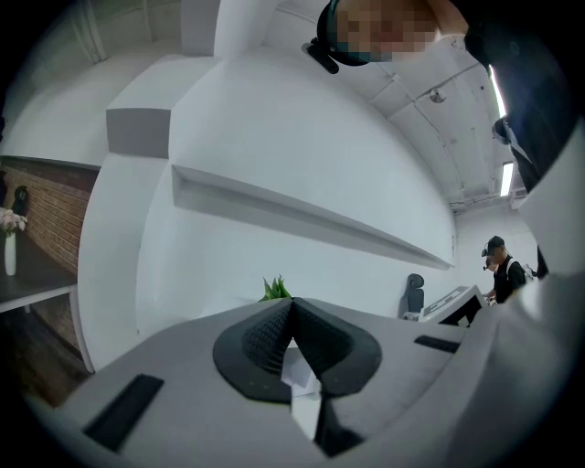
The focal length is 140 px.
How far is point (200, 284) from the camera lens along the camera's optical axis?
575 mm

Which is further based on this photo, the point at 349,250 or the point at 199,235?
the point at 349,250

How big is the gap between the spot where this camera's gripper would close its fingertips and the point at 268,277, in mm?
638

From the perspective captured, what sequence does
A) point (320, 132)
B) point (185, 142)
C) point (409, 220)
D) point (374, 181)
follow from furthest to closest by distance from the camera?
1. point (409, 220)
2. point (374, 181)
3. point (320, 132)
4. point (185, 142)

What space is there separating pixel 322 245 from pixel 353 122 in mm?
1111

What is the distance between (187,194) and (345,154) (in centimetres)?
98.5

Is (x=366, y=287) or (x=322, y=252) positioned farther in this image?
(x=366, y=287)

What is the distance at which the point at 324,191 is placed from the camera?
2.346 ft

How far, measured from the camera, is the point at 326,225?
2.906 ft

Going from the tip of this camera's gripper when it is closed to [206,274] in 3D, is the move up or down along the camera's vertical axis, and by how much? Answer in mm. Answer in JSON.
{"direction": "down", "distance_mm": 153}

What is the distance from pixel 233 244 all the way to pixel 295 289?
42.2 cm

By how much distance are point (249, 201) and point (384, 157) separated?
1.274 m

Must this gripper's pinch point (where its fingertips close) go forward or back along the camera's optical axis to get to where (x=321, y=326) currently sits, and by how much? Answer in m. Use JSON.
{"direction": "back", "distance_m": 0.038}

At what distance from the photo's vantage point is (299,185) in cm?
66.1

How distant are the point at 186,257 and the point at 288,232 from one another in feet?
1.788

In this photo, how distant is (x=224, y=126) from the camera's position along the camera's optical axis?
21.23 inches

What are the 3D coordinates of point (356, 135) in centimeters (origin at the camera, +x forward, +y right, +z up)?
(93.0, 52.0, 78.9)

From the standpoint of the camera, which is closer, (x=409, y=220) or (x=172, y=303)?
(x=172, y=303)

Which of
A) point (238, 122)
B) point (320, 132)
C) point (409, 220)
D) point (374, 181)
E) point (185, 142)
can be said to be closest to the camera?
point (185, 142)

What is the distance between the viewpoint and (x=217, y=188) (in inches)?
25.88

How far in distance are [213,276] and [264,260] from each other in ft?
0.885

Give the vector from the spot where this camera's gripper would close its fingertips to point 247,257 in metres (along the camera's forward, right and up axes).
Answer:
(0.569, -0.237, -0.075)

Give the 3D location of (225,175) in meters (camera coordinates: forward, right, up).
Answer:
(0.531, -0.285, 0.245)

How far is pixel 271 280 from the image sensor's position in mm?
709

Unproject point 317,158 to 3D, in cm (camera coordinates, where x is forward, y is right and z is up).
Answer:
(72.9, 14.6, 42.4)

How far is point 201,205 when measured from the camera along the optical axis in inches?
24.47

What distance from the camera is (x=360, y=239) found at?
989 mm
